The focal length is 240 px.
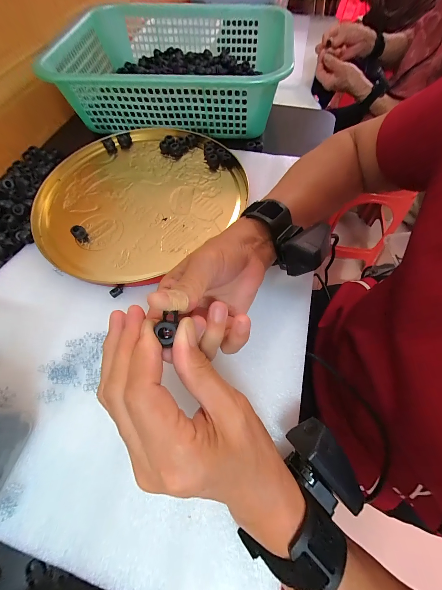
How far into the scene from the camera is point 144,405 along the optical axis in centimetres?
12.3

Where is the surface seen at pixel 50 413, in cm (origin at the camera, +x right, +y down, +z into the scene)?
(-16.0, 11.1, 23.5)

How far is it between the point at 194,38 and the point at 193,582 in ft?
2.760

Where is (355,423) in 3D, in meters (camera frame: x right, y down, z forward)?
(0.168, 0.161, 0.300)

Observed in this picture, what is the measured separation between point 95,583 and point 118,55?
842mm

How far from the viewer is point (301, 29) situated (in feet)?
3.024

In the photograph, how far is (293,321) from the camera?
10.50 inches

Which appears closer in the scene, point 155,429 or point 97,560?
point 155,429

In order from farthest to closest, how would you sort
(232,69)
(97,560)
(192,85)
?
(232,69)
(192,85)
(97,560)

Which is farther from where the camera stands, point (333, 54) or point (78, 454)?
point (333, 54)

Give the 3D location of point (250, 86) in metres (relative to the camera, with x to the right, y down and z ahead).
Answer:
(0.041, -0.287, 0.335)

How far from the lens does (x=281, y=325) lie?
26.7 cm

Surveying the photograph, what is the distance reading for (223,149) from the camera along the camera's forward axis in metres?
0.388

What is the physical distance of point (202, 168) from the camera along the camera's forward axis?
38.8 centimetres

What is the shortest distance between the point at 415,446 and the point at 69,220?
471mm

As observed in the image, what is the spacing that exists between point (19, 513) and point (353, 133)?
49.4 cm

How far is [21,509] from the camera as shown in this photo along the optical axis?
0.669 feet

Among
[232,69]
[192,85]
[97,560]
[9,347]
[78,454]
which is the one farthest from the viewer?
[232,69]

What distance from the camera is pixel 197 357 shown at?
0.485 ft

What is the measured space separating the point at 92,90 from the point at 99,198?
170mm

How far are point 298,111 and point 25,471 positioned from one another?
2.209 ft

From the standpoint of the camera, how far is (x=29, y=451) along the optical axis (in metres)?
0.222

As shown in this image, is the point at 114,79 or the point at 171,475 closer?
the point at 171,475
